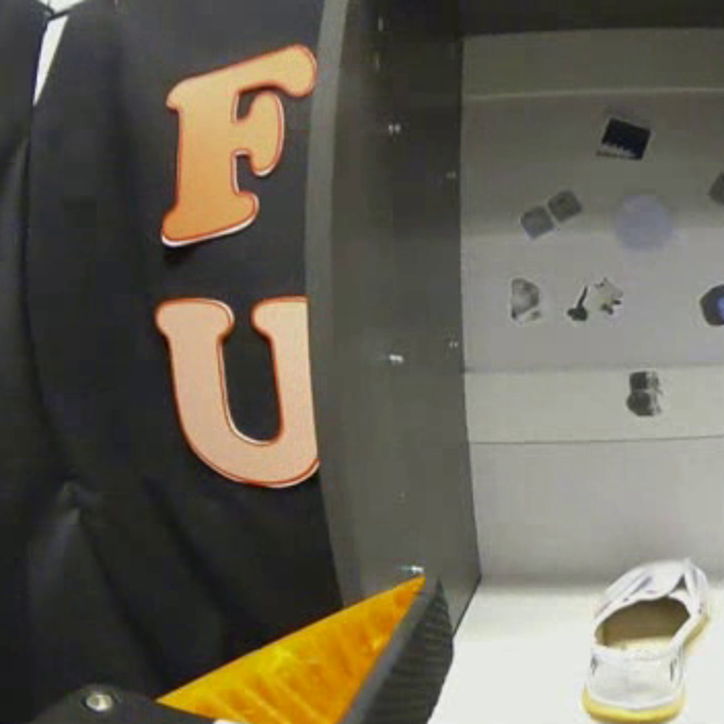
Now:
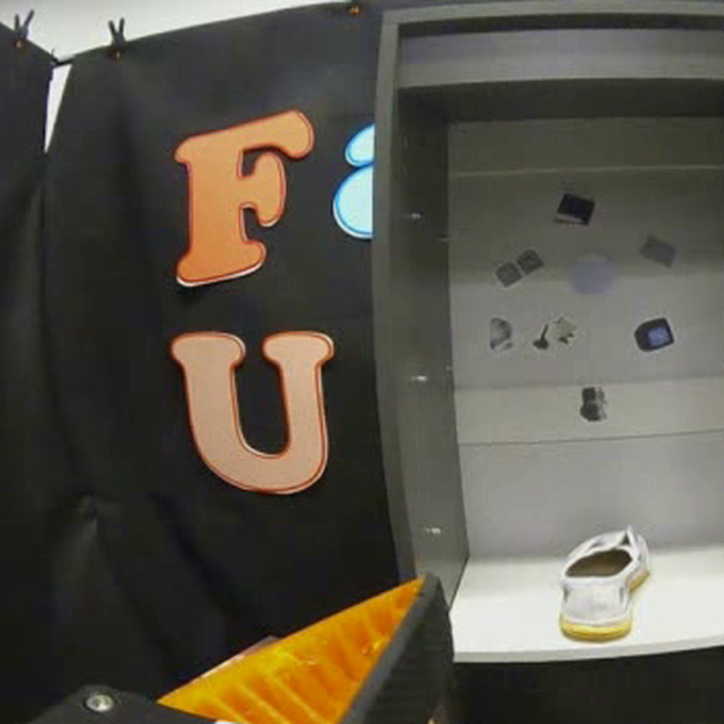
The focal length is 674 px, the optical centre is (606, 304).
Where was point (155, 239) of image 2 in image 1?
[143, 195]
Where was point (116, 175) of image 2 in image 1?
[107, 128]
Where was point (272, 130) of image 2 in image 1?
[271, 67]
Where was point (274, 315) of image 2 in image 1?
[265, 278]
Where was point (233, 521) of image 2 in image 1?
[224, 515]
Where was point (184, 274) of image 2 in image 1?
[169, 232]
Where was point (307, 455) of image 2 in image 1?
[301, 443]
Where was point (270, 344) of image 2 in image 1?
[260, 312]
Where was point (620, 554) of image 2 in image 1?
[672, 604]
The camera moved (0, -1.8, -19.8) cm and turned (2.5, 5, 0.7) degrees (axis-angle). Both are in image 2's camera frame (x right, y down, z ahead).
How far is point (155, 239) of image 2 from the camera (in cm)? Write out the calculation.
Match in image 1: (143, 195)
Lens distortion: too large to triangulate
Depth by eye ~ 100.0 cm
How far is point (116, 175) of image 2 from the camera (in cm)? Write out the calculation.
Match in image 1: (107, 128)
Lens distortion: too large to triangulate
Depth by eye ~ 101.0 cm
